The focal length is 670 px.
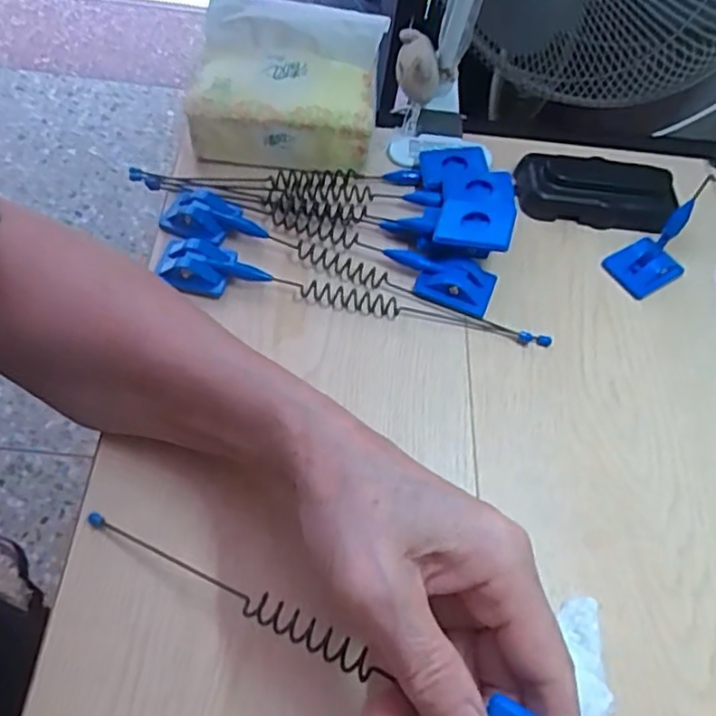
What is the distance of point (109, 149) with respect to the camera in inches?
56.30

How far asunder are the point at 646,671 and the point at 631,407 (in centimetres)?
13.8

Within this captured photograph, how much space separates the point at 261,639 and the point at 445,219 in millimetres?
251

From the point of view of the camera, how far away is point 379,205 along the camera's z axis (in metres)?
0.439

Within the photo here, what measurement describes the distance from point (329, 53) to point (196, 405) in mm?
255

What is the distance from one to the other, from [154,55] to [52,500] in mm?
1098

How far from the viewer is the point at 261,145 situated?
17.13 inches

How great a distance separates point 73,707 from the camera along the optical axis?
11.30 inches

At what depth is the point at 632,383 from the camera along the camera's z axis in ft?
1.306

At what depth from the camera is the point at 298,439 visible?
272 mm

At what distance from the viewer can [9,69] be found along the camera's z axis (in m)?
1.472

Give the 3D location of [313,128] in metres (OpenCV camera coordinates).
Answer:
(-0.029, -0.147, 0.420)

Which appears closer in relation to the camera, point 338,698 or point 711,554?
point 338,698

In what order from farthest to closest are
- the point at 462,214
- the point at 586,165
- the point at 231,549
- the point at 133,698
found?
1. the point at 586,165
2. the point at 462,214
3. the point at 231,549
4. the point at 133,698

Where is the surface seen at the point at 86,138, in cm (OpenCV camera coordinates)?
(-59.7, -48.6, 143.2)

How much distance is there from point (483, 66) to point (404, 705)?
2.261 ft

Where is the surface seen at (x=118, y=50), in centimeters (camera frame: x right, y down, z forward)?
(-58.3, -75.1, 157.5)

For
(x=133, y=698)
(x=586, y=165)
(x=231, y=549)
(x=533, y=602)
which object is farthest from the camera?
(x=586, y=165)

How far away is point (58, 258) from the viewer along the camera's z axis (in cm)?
32.9

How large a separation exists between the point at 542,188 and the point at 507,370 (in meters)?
0.142

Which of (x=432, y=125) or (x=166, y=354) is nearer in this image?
(x=166, y=354)

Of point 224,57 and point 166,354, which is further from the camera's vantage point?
point 224,57

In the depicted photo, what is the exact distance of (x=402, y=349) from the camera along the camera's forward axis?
386 millimetres
